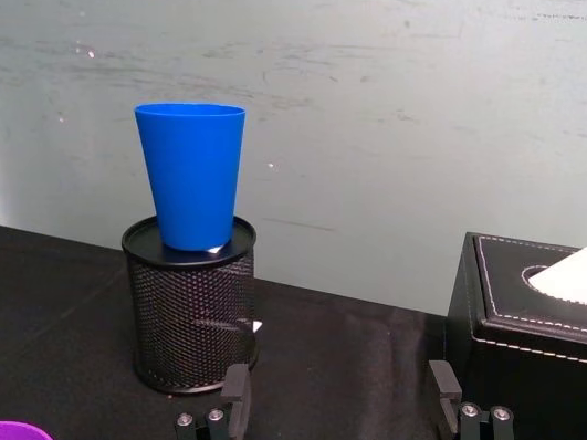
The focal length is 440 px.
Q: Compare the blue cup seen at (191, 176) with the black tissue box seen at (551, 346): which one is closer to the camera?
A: the black tissue box
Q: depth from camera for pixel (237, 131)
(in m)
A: around 0.247 metres
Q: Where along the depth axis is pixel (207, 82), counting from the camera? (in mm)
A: around 670 millimetres
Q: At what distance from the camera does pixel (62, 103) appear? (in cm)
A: around 78.0 centimetres
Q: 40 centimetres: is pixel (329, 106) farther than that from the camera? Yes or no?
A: yes
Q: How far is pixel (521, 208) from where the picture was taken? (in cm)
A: around 57.5 centimetres
